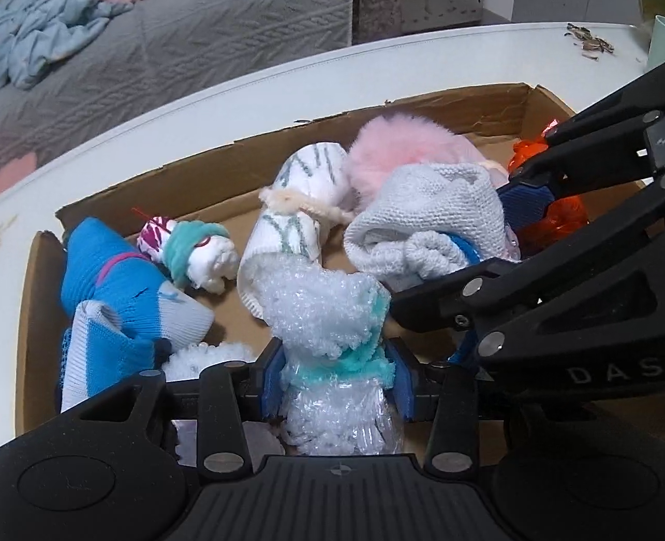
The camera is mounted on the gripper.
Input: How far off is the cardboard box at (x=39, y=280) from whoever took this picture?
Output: 14.3 cm.
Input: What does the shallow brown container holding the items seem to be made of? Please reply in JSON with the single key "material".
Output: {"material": "cardboard"}
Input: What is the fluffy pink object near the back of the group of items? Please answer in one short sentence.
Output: It appears to be a fluffy pink pom-pom or a similar soft, furry item.
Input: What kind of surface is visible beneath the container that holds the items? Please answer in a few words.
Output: A white tabletop
